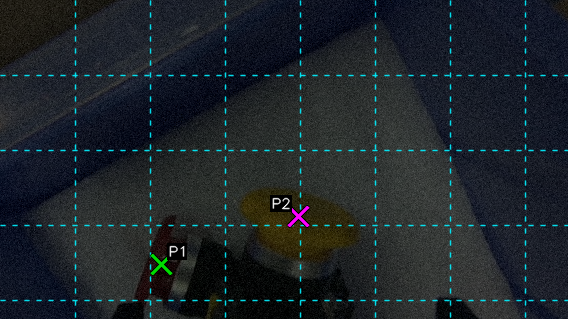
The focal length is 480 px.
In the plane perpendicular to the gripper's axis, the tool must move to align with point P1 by 44 mm left and 12 mm up.
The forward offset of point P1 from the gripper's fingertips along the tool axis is 12 mm.
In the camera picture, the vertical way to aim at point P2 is up.
